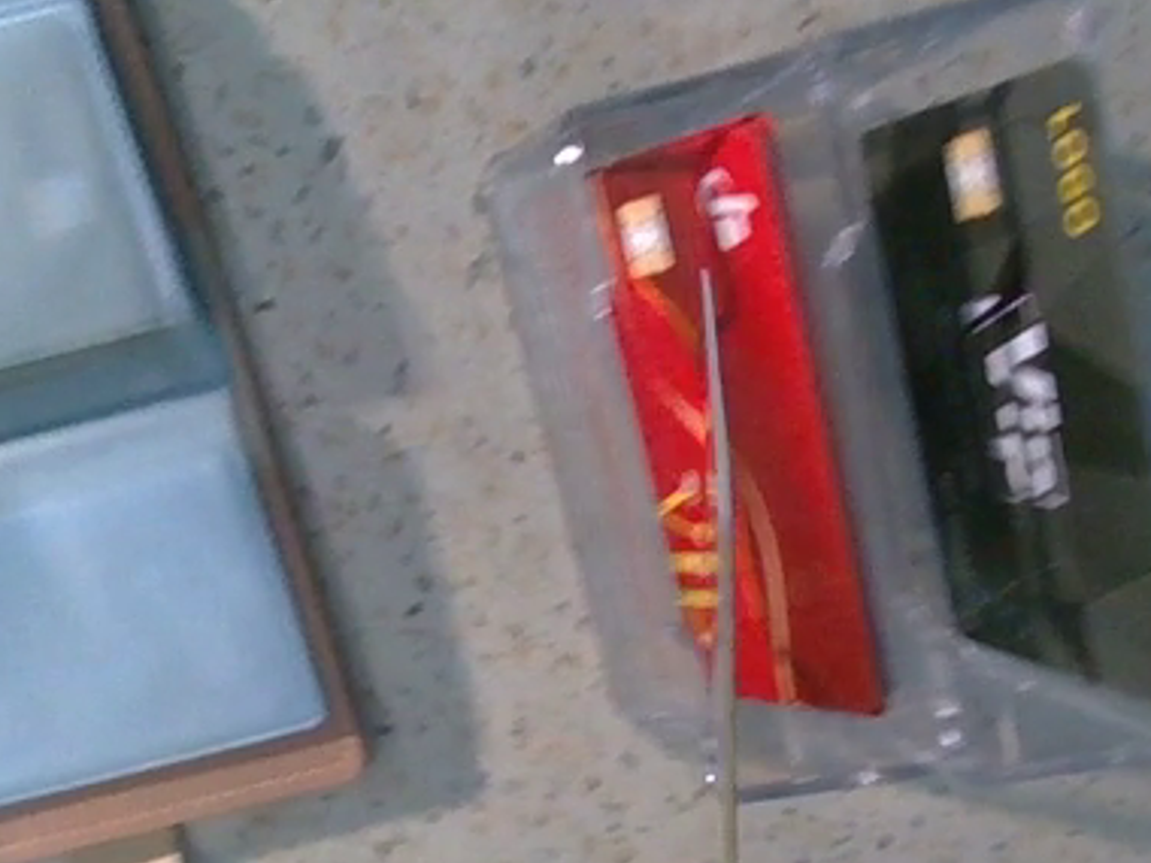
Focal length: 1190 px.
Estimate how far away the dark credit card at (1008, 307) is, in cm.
17.0
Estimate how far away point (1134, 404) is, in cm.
14.8
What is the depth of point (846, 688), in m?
0.177
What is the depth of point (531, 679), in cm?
22.1
